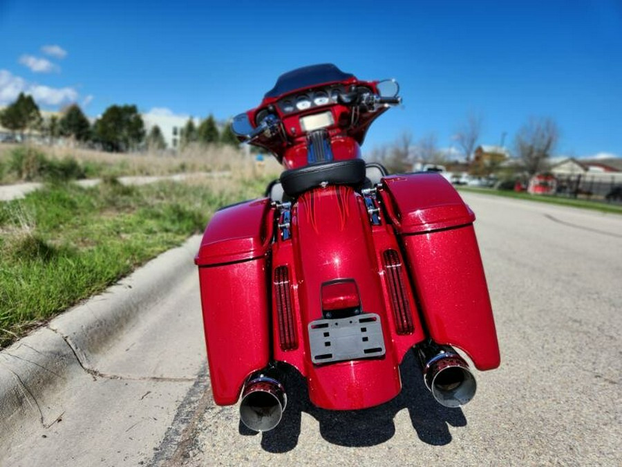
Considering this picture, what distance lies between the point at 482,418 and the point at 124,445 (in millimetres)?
1774

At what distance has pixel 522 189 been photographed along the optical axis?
4116 centimetres

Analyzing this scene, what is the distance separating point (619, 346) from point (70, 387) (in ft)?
11.9

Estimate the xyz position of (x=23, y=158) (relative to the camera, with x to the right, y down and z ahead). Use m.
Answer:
(-5.18, -1.34, 7.26)

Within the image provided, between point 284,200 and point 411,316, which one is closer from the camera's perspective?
point 411,316

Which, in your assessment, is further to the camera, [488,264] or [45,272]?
[488,264]

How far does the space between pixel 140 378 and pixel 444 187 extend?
2.13 metres

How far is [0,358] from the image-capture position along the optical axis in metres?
2.05

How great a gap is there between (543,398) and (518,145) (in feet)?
172

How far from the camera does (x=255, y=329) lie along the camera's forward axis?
5.74ft

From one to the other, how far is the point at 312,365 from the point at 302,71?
2736 mm

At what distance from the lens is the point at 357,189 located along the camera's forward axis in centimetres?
232

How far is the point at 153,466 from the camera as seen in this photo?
5.81ft

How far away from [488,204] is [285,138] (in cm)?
1503

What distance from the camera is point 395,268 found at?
6.07 ft

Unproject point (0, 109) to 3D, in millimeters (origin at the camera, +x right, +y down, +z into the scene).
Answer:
(-43342, -17259, 56250)

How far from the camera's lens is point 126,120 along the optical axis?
61.6 m

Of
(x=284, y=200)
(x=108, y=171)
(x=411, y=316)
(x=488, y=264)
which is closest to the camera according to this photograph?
(x=411, y=316)

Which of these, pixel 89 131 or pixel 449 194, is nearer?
pixel 449 194

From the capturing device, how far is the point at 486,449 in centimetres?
183

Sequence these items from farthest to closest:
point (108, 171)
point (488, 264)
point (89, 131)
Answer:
point (89, 131) > point (108, 171) > point (488, 264)

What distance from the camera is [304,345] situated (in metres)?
1.73

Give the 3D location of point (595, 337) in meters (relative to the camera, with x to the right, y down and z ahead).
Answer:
(2.15, 0.79, 3.04)
